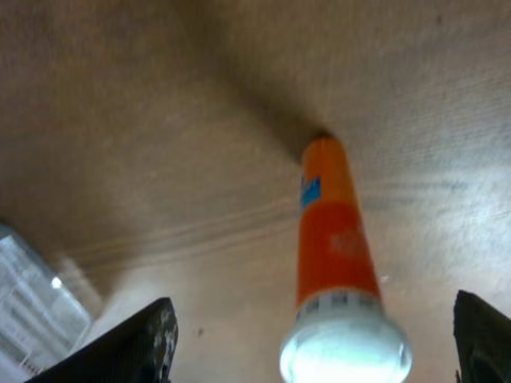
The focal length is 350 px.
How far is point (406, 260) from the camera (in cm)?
24.5
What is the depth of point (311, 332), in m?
0.087
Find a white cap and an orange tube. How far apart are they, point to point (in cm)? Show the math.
White cap: pixel (345, 346), depth ≈ 8.7 cm
Orange tube: pixel (333, 261), depth ≈ 10.9 cm
Difference across the image ≈ 1.7 cm
Depth difference = 10.9 − 8.7 = 2.2 cm
Distance = √(difference across the image² + depth difference²) = √(1.7² + 2.2²) = 2.8 cm
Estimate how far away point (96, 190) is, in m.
0.223
